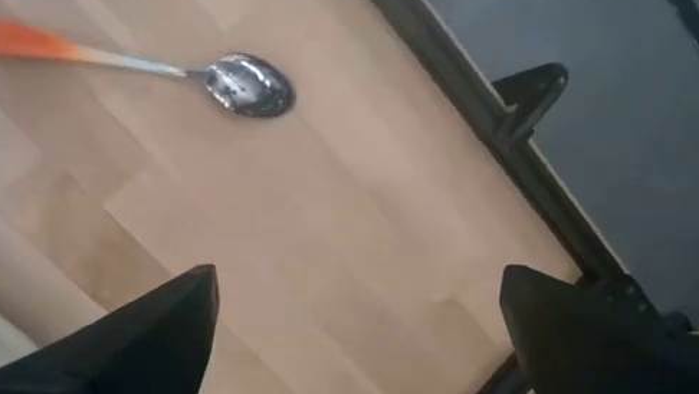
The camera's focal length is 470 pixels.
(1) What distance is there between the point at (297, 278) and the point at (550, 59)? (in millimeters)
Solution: roughly 1412mm
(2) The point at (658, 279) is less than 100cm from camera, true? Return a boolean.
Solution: false
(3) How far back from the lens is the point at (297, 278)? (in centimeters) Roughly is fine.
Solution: roughly 34cm
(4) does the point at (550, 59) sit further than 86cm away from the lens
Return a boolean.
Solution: true
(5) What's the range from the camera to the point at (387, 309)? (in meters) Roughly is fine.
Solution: roughly 0.37m
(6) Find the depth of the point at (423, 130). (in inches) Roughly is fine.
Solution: roughly 15in
